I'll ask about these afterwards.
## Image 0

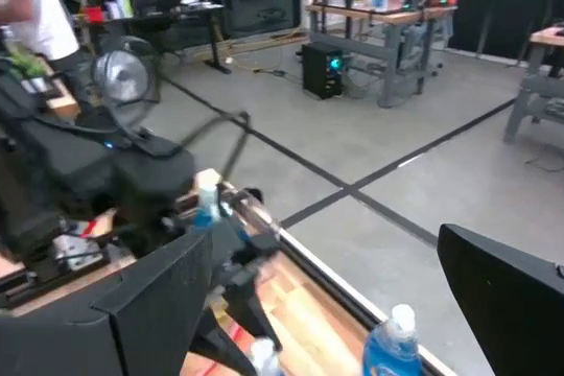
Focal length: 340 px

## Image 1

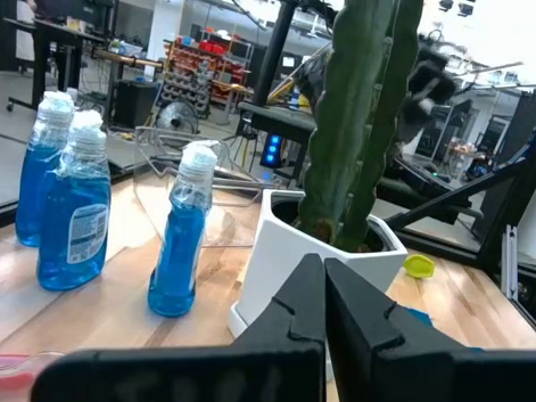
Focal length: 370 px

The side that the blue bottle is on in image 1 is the left.
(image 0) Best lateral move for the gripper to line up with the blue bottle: right.
